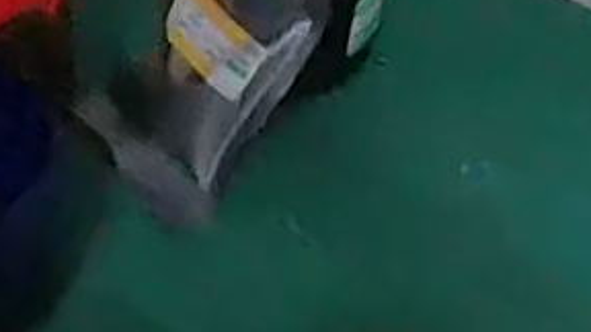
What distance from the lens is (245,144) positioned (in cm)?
64.8

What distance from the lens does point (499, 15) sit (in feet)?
2.177

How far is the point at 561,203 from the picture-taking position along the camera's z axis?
0.663 metres

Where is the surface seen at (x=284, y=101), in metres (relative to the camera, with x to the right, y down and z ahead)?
(-0.006, -0.036, 0.647)

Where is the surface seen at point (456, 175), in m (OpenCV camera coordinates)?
(0.089, 0.005, 0.656)

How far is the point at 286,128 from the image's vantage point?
2.138 ft

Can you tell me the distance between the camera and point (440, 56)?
2.161ft

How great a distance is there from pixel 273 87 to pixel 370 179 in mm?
75

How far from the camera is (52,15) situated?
644 millimetres

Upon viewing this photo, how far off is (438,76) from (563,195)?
96mm

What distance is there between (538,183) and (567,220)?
2.6 cm

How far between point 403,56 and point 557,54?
0.280 ft

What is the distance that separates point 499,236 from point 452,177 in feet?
0.136

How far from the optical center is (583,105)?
663mm

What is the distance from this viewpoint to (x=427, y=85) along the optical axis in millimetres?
660

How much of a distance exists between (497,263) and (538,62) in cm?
11.5

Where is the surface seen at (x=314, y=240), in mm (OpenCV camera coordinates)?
(10, 41, 644)

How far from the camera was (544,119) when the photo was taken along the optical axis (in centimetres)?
66.1
